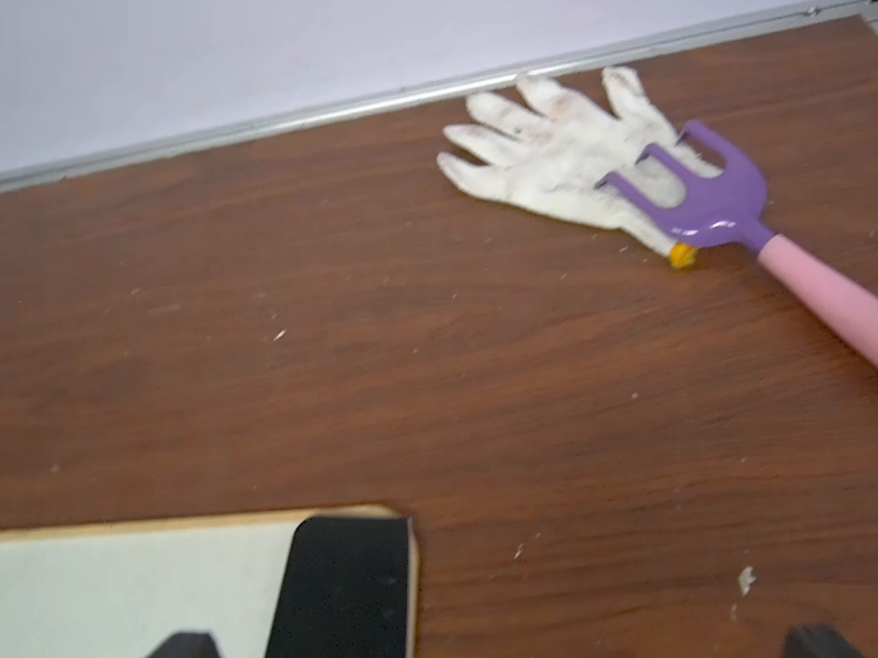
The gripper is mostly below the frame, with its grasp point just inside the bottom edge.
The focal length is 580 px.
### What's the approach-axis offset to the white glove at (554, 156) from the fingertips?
14.2 inches

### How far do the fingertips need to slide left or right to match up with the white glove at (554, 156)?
2.1 inches to the right

